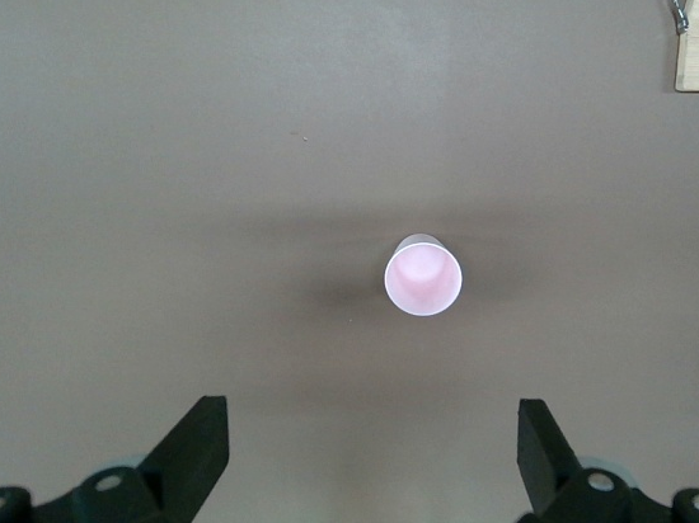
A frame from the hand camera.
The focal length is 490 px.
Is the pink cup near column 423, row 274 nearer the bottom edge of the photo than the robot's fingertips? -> No.
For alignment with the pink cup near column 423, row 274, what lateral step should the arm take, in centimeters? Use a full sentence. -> Measured sideways from the fingers, the position of the pink cup near column 423, row 274 is 2.9cm right.
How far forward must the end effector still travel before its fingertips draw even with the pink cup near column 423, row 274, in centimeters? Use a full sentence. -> In the pointing direction, the distance still to close between the jaws and the pink cup near column 423, row 274 is 40.0cm.
